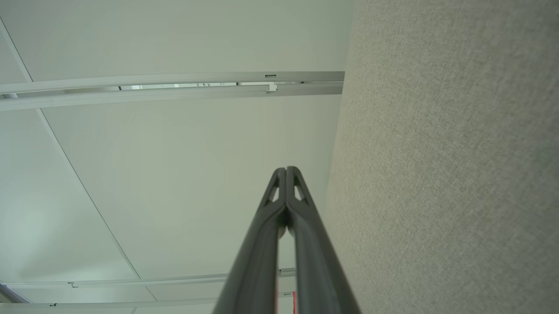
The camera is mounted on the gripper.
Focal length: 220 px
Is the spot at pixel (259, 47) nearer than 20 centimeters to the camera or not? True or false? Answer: false
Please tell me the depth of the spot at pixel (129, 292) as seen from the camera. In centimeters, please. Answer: ~99.2 centimeters
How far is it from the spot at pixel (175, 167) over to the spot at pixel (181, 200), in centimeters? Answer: ~13.6 centimeters
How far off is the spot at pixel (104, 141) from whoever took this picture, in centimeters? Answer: ~63.5 centimeters
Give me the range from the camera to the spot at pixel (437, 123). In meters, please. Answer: ~0.162 meters
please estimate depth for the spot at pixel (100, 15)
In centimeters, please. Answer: ~49.0 centimeters
